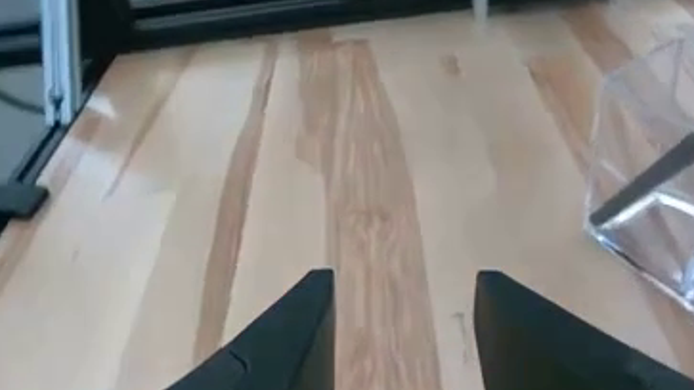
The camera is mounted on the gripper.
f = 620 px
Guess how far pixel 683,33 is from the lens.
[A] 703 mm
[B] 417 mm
[B] 417 mm
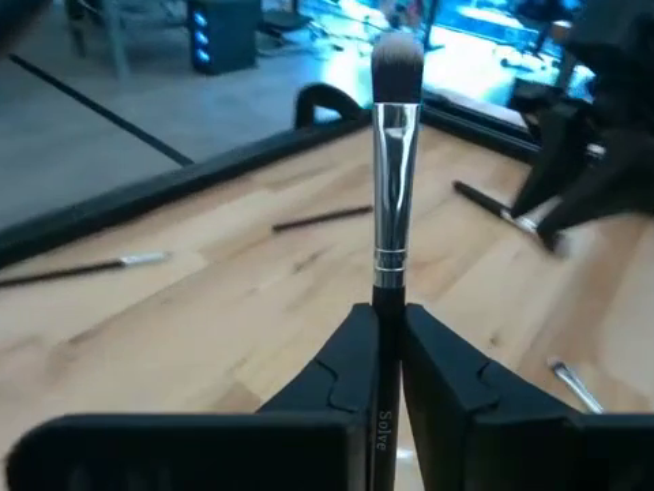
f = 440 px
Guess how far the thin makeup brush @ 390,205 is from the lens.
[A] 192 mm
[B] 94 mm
[B] 94 mm
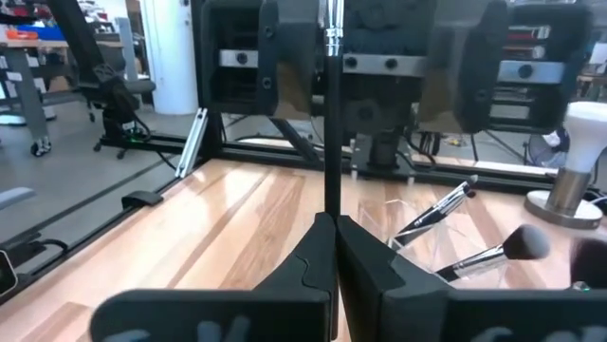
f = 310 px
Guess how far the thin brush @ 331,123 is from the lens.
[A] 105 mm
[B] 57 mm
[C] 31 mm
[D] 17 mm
[A] 105 mm
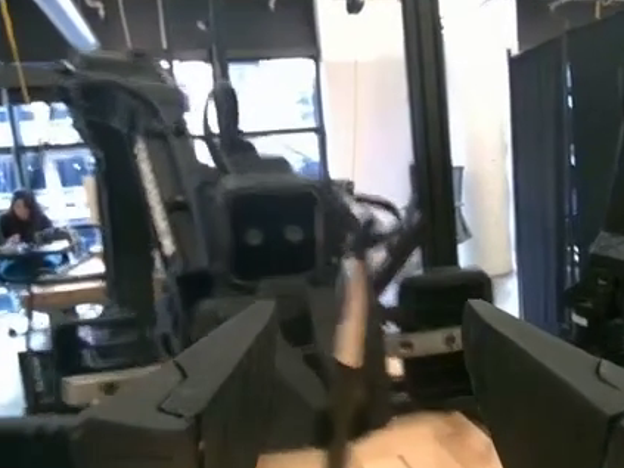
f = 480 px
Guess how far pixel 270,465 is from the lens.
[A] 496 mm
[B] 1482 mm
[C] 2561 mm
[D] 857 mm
[A] 496 mm
